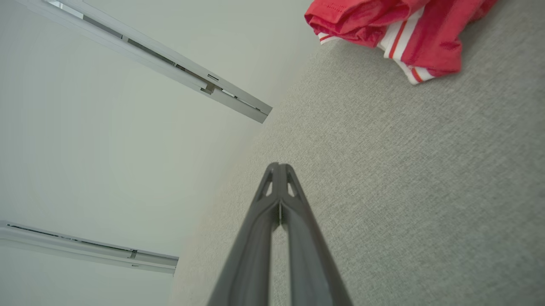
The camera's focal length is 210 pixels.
### Figure out whether point (53, 220) or point (417, 232) is nearer the camera.
point (417, 232)

### Tell me the distance from the camera to point (436, 103). Give it in inches.
5.8

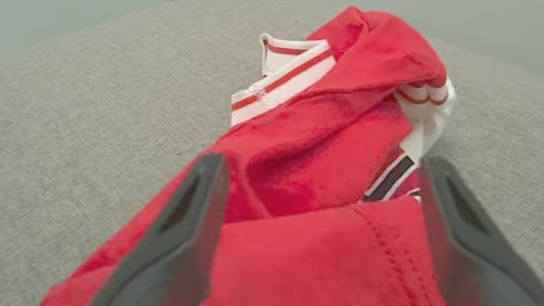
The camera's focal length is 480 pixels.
### Figure out whether point (296, 12) or point (213, 53) is nearer the camera.
point (213, 53)

### Tell me the distance from the camera to point (20, 75). Give it in inches.
15.9

